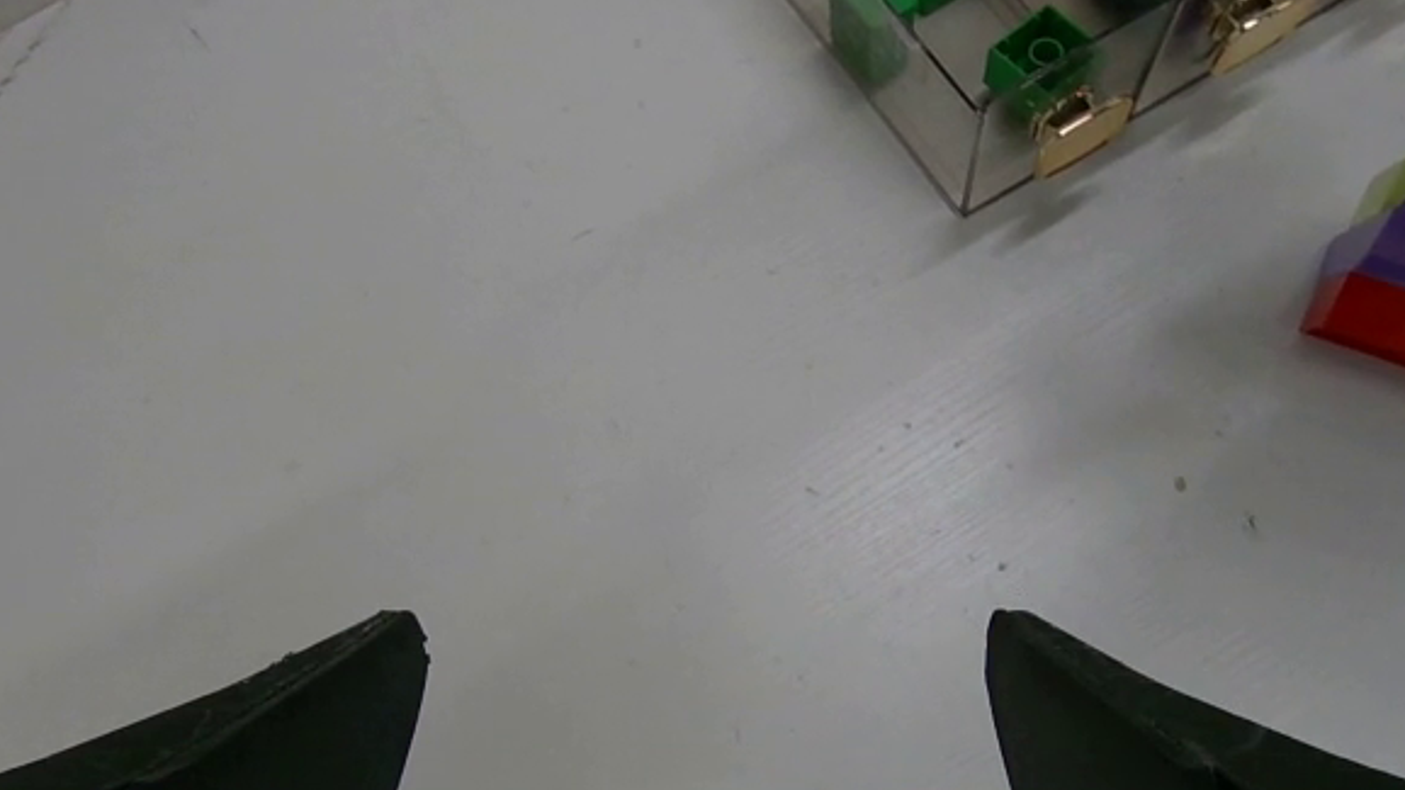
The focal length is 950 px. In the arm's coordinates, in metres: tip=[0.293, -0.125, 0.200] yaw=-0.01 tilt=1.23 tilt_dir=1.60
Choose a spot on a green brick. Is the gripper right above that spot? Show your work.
Green brick: at (864, 35)
Going straight down, the gripper lands at: (786, 754)
Error right in the image ~ 0.040 m
Error up in the image ~ 0.268 m
Image right, in the arm's axes = (cos(yaw), sin(yaw)) = (cos(-0.01), sin(-0.01)) = (1.000, -0.010)
Image up, in the arm's axes = (-sin(yaw), cos(yaw)) = (0.010, 1.000)
Move = error right * image right + error up * image up = 0.040 * (1.000, -0.010) + 0.268 * (0.010, 1.000) = (0.043, 0.268) m
Target = tip + move = (0.293, -0.125) + (0.043, 0.268) = (0.336, 0.143) m
Length of the move = sqrt(0.043**2 + 0.268**2) = 0.271 m
Lined up (within 0.02 m)? 0.271 >= 0.02, so no
